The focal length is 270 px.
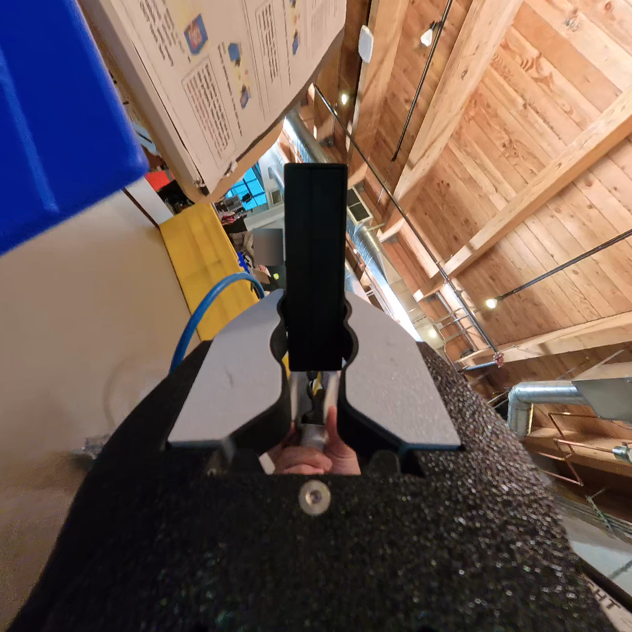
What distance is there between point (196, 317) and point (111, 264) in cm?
14.3

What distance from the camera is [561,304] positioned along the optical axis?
2684 mm

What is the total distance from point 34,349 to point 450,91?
131.24 inches

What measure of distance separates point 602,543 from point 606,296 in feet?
8.056

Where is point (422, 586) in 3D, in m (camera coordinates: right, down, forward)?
(0.016, 0.040, 0.039)

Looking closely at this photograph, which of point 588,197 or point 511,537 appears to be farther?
point 588,197

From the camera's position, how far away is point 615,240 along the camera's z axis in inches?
79.18

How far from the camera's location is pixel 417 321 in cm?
394.6

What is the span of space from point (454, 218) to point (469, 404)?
4027 millimetres

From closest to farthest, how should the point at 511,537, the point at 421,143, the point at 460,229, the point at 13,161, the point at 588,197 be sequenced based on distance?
the point at 511,537 < the point at 13,161 < the point at 588,197 < the point at 421,143 < the point at 460,229

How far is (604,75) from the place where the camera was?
174.1 centimetres

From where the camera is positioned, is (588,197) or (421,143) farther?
(421,143)

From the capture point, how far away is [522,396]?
2640 mm

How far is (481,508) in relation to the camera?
0.051 m

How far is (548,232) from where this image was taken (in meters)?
2.498

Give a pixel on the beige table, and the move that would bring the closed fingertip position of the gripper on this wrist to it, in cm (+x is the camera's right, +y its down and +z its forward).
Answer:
(85, 307), offset (-16.5, 0.5, 4.7)

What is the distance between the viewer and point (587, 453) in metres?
2.546

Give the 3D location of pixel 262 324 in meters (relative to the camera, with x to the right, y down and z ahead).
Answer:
(-0.020, 0.003, 0.101)
